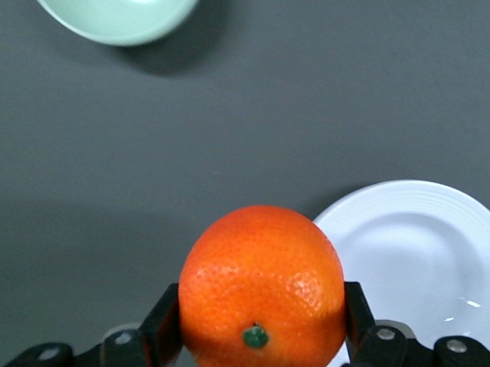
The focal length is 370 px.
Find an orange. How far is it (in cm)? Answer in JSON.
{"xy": [262, 283], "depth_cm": 12.6}
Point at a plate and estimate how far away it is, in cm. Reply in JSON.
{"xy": [432, 259], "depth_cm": 36.5}
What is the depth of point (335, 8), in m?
0.34
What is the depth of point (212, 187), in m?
0.36
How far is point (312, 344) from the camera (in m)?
0.13
